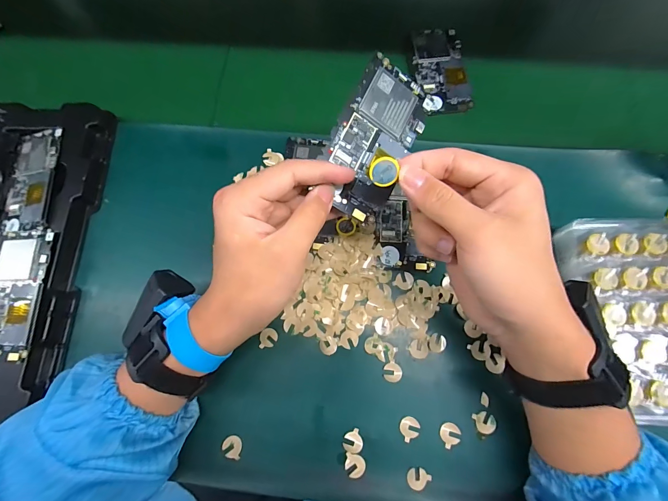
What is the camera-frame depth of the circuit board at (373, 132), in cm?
26.5
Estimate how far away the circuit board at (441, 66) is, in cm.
40.4
